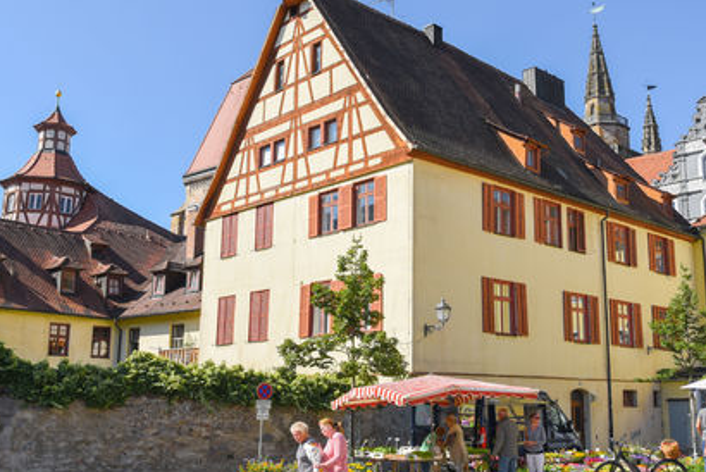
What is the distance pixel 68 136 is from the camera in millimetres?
64385

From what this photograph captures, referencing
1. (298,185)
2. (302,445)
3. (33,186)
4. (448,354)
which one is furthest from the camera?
(33,186)

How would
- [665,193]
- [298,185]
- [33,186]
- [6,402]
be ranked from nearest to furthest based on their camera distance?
[6,402], [298,185], [665,193], [33,186]

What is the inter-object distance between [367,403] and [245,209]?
12.8 metres

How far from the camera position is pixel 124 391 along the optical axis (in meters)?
20.5

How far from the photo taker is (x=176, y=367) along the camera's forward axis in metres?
21.5

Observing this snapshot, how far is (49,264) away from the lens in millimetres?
38977

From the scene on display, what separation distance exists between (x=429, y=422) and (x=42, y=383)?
9250 mm

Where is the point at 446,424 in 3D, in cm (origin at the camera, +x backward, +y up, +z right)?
(-1703, -370, 184)

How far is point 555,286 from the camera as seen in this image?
86.8 feet

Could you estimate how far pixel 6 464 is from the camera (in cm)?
1891

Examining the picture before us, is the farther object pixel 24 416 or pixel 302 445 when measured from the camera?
pixel 24 416

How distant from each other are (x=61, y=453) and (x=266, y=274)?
9.46 m

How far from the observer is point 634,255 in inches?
1192

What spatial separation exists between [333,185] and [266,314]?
4665 mm

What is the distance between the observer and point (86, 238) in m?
43.1

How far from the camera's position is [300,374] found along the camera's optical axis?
23347 mm

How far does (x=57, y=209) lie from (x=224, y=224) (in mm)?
34064

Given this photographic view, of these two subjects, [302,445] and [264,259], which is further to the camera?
[264,259]

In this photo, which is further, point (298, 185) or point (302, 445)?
point (298, 185)

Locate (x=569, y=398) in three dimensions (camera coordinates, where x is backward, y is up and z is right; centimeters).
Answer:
(-2625, -496, 659)

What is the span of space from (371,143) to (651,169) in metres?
27.2

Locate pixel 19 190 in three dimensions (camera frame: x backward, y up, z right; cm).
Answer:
(-6051, 309, -2249)
